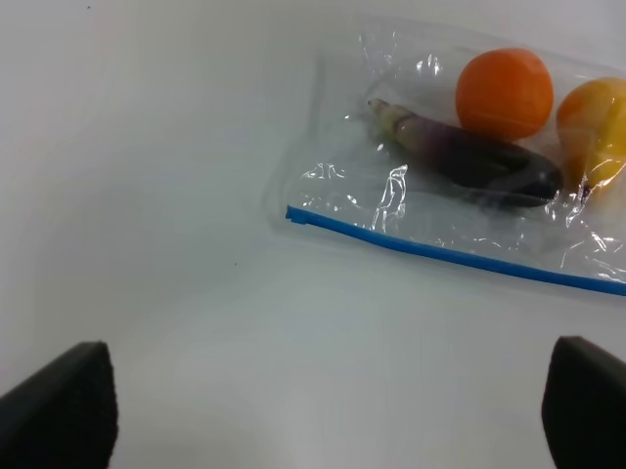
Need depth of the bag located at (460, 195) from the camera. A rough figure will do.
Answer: Approximately 46 cm.
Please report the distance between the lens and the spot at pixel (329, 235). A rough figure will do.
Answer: Roughly 44 cm from the viewpoint.
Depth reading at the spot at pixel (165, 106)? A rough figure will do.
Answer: About 49 cm from the camera.
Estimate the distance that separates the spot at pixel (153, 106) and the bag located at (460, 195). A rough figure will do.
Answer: I get 26 cm.
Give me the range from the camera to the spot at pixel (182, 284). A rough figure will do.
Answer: The camera is 42 cm from the spot at pixel (182, 284).
